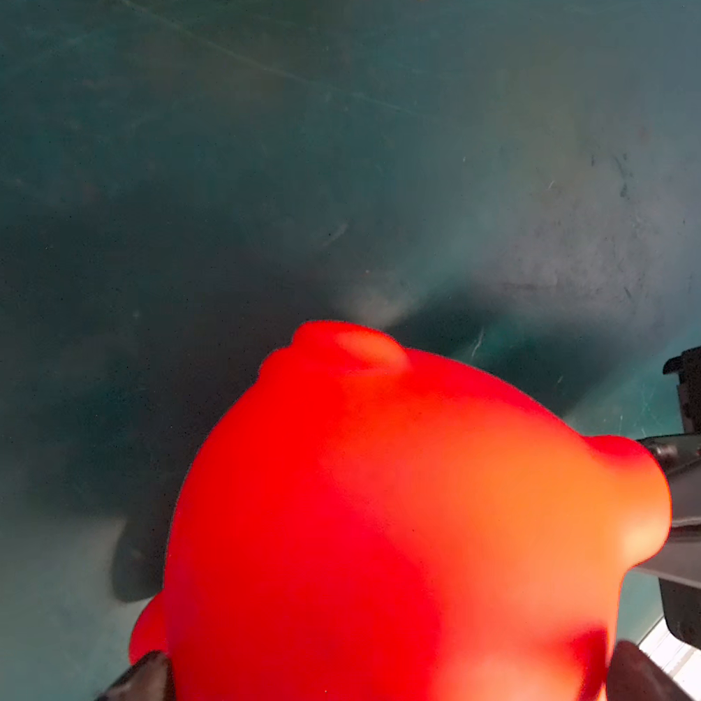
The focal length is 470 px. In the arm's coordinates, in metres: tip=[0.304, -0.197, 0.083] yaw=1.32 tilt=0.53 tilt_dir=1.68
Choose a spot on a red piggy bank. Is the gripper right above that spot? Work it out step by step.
Red piggy bank: pixel (406, 540)
Spot straight below the gripper: (388, 634)
Offset right in the image ~ -0.002 m
Offset up in the image ~ 0.026 m
Image right, in the arm's axes = (cos(yaw), sin(yaw)) = (cos(1.32), sin(1.32)) = (0.248, 0.969)
Image up, in the arm's axes = (-sin(yaw), cos(yaw)) = (-0.969, 0.248)
Move = offset right * image right + offset up * image up = -0.002 * (0.248, 0.969) + 0.026 * (-0.969, 0.248) = (-0.026, 0.005) m
Goal = tip + move = (0.304, -0.197) + (-0.026, 0.005) = (0.278, -0.192) m
Distance to move = sqrt((-0.026)**2 + 0.005**2) = 0.026 m
Lined up (within 0.02 m)? 0.026 >= 0.02, so no
